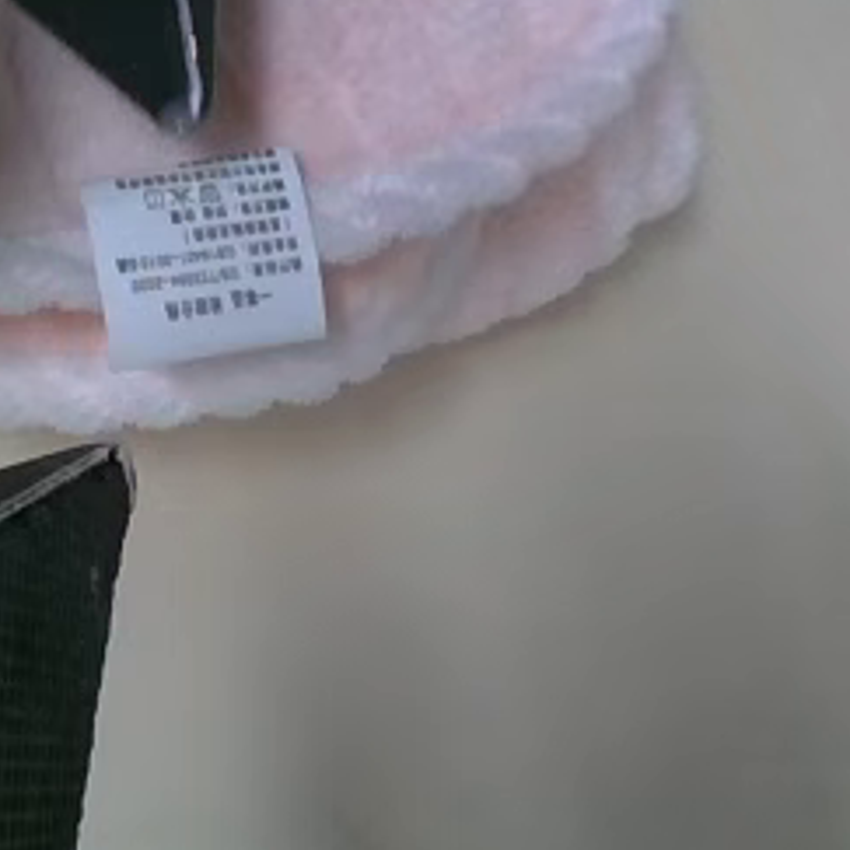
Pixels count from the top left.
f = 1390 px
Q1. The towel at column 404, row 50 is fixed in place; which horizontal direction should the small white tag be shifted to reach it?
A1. right

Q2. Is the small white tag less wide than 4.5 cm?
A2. Yes.

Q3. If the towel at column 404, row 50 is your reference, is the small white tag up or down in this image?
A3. down

